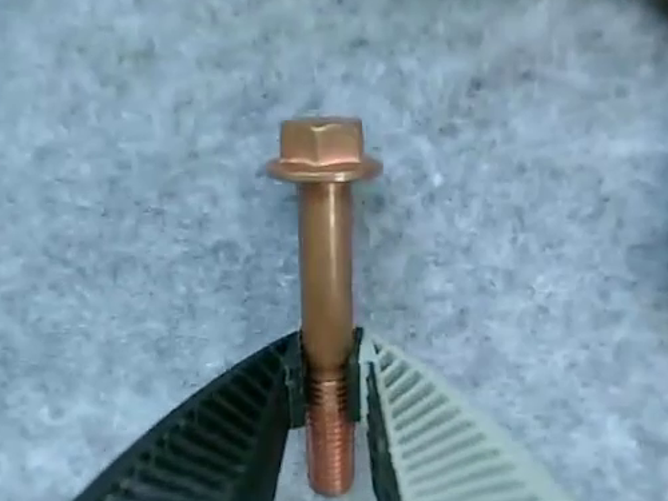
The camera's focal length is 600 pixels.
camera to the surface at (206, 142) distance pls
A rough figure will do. roughly 13 centimeters
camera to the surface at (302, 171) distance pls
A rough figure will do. roughly 11 centimeters
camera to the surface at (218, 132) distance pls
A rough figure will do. roughly 13 centimeters
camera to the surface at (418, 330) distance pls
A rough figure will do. roughly 14 centimeters
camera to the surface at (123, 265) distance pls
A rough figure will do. roughly 14 centimeters
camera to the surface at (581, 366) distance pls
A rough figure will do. roughly 14 centimeters
